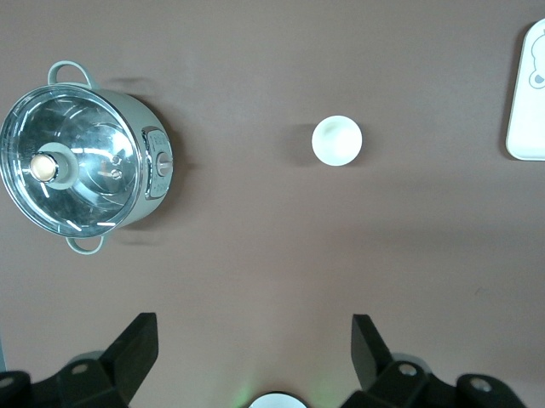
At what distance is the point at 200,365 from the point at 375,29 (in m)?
0.749

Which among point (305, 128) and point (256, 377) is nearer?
point (305, 128)

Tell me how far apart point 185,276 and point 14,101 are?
482 mm

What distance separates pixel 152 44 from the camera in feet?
1.948

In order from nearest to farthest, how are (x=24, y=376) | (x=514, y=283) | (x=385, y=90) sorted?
(x=24, y=376) → (x=385, y=90) → (x=514, y=283)

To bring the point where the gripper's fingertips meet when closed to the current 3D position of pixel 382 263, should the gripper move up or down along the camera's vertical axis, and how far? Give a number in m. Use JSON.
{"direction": "down", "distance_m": 0.044}

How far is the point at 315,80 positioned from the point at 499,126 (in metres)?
0.324

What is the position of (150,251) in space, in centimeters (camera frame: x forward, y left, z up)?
(68.0, 25.8, -9.0)

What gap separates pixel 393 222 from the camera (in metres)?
0.612

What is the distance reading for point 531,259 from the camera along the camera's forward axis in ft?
1.966

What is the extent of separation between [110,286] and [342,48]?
66.3 centimetres

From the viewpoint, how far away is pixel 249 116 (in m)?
0.602

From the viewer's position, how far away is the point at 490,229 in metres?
0.596

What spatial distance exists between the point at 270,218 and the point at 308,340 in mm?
270

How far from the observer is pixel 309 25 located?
0.559 metres

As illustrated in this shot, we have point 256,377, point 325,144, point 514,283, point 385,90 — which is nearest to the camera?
point 325,144

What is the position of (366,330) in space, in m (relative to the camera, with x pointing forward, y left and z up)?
(0.133, -0.037, -0.050)

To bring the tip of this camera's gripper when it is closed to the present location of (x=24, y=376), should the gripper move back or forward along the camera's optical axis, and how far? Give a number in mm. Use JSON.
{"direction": "back", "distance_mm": 49}

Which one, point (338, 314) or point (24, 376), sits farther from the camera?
point (338, 314)

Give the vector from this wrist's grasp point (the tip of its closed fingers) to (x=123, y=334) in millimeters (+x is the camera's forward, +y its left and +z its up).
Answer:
(-34, 50, 12)

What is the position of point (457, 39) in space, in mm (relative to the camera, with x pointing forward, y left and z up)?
(539, -301, 278)

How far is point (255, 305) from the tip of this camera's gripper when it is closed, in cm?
53.5

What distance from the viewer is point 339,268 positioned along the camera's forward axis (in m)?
0.643

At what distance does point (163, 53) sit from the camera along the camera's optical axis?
23.43 inches

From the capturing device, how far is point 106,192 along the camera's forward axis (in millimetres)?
586

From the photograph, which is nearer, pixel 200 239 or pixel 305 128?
pixel 305 128

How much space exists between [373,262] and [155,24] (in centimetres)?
59.4
